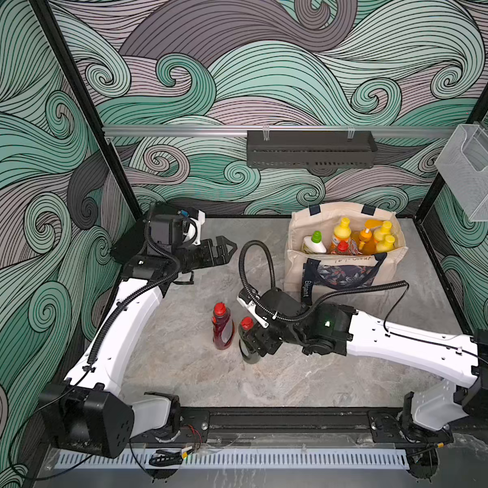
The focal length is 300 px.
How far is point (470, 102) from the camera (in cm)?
90.9
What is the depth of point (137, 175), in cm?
113.1
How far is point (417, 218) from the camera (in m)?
1.263
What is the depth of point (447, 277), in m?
1.099
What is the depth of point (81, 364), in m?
0.414
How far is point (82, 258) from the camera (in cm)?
90.7
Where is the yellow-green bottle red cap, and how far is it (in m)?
(343, 249), 0.891 m
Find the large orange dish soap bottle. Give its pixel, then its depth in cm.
(367, 242), 92.6 cm
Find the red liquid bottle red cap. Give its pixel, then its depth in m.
(223, 330), 0.794 m
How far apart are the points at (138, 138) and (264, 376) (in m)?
0.870
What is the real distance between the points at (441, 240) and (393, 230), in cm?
38.0
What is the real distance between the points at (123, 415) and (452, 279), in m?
1.097
